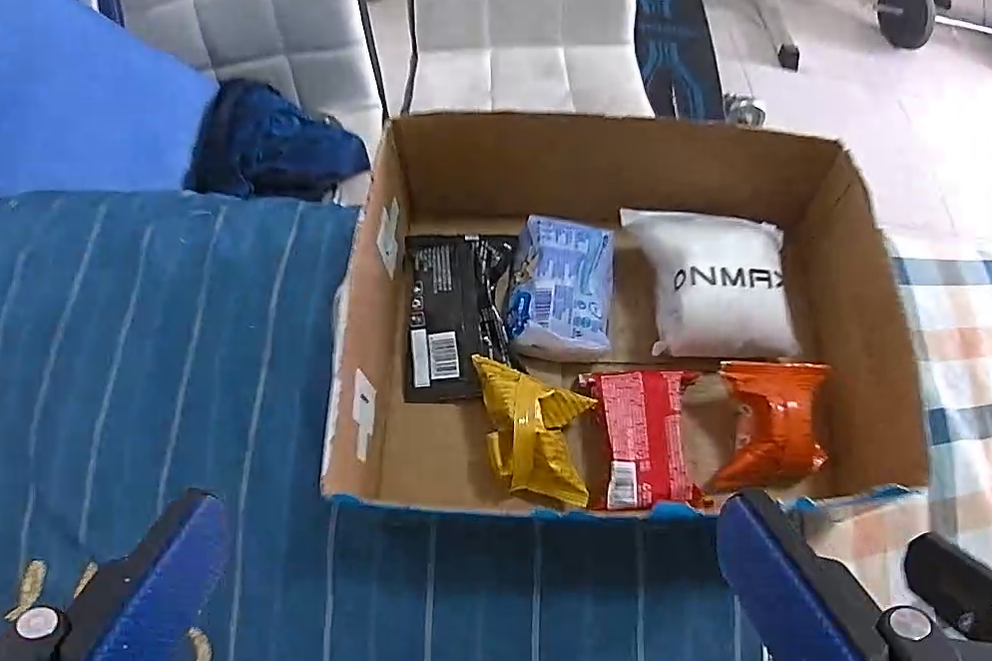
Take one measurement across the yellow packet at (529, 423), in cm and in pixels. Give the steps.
True size ≈ 6.7 cm
Endpoints: (524, 490), (534, 378)
Size in pixels = sqrt((534 - 524)^2 + (490 - 378)^2) = 112 px
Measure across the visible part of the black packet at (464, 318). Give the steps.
True size ≈ 11.2 cm
Endpoints: (464, 235), (464, 399)
Size in pixels = 399 - 235 = 164 px
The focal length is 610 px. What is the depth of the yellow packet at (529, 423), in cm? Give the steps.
Depth = focal length * true size / size in pixels = 610 * 6.7 / 112 = 36.5 cm
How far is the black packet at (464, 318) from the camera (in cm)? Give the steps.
Depth = focal length * true size / size in pixels = 610 * 11.2 / 164 = 41.7 cm
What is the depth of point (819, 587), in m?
0.077
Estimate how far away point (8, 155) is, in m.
0.517
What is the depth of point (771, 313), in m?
0.359
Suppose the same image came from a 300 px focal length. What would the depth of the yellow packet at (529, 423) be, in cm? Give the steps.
Depth = focal length * true size / size in pixels = 300 * 6.7 / 112 = 17.9 cm
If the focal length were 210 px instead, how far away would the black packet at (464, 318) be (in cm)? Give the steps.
Depth = focal length * true size / size in pixels = 210 * 11.2 / 164 = 14.3 cm
